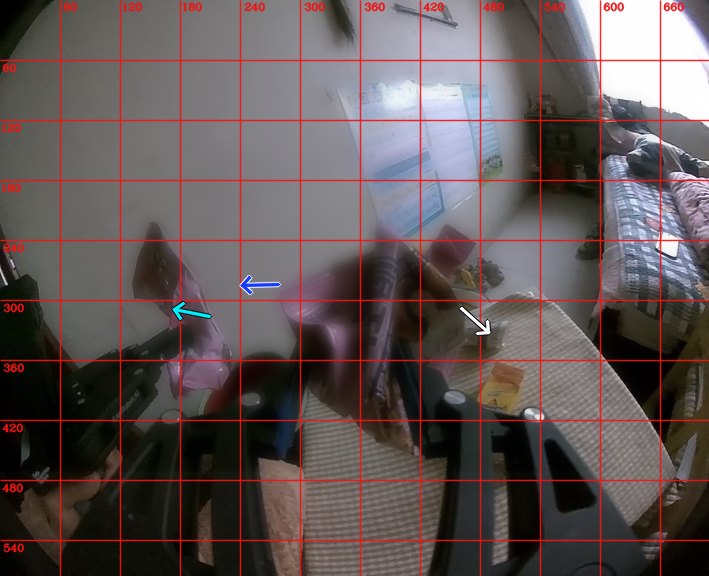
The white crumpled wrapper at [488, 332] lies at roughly 41 cm from the camera.
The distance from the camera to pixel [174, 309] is 18 cm.
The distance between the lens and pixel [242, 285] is 66 cm.
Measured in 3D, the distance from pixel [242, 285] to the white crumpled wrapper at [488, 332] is 57 cm.
